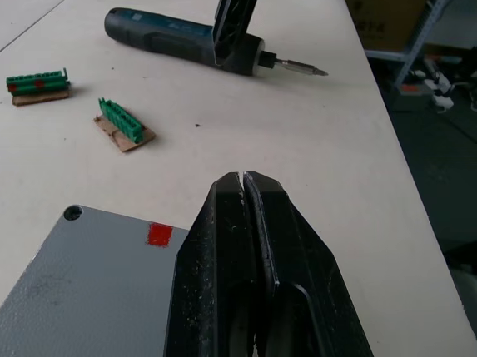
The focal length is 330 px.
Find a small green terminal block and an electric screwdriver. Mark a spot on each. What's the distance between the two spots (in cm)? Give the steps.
Small green terminal block: at (124, 121), depth: about 24.1 cm
Electric screwdriver: at (148, 32), depth: about 32.3 cm
Difference across the image: about 9.8 cm
Depth difference = 32.3 - 24.1 = 8.2 cm
Distance = sqrt(difference across the image^2 + depth difference^2) = sqrt(9.8^2 + 8.2^2) = 12.8 cm
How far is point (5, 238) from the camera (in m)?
0.187
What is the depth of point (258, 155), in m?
0.247
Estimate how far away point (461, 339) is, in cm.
16.6
